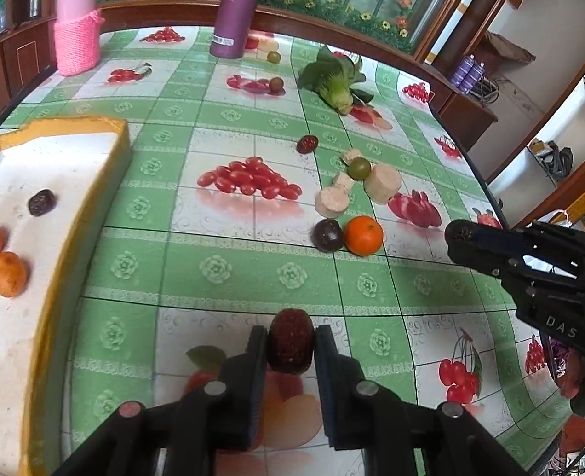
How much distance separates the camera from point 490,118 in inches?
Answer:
48.5 inches
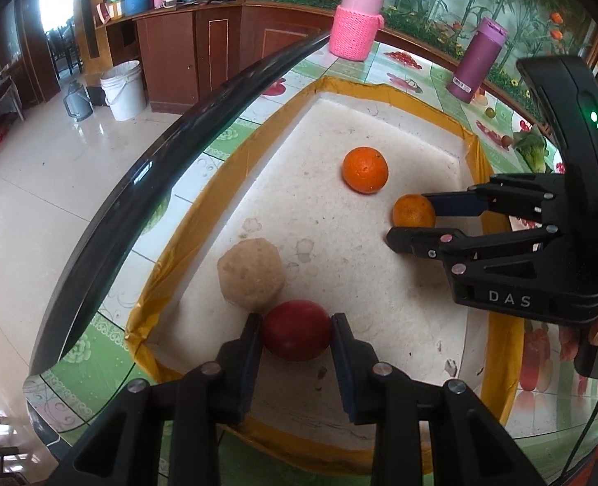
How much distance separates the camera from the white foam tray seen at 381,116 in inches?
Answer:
9.6 inches
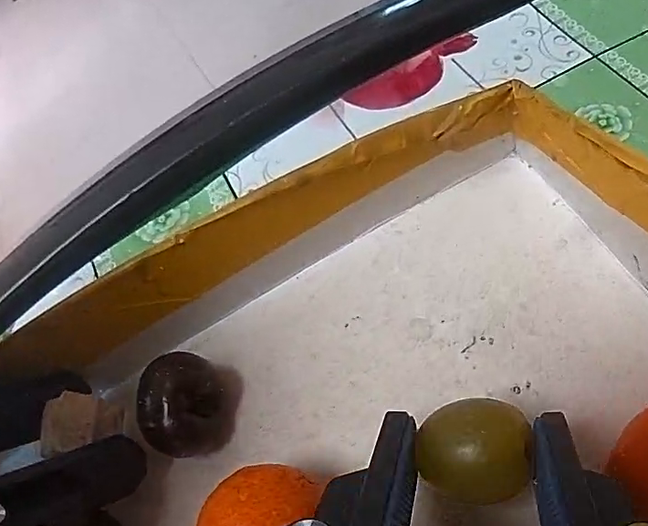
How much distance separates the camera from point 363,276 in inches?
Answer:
6.3 inches
